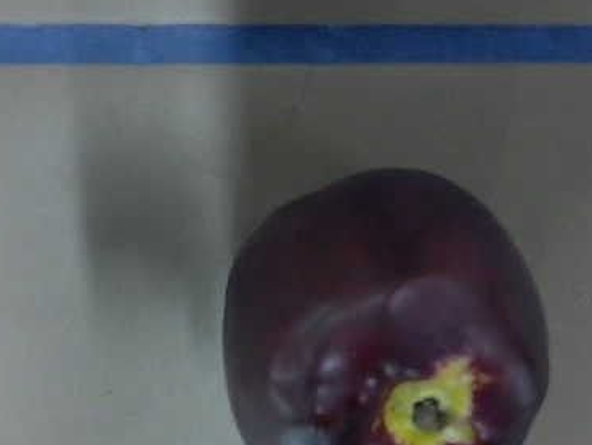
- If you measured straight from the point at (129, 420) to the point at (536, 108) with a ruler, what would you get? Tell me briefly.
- I'd say 14.5 centimeters.
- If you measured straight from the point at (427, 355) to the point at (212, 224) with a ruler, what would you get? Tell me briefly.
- I'd say 7.8 centimeters.
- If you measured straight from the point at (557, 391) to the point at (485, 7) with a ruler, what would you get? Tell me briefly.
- I'd say 11.6 centimeters.
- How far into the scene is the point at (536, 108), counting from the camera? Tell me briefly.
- It's about 20.0 centimeters away.
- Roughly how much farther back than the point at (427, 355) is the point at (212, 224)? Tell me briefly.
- Around 5.4 centimeters deeper.
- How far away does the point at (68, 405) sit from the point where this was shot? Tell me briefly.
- 21.6 centimeters.
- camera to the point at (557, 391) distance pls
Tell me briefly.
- It's roughly 22.4 centimeters from the lens.
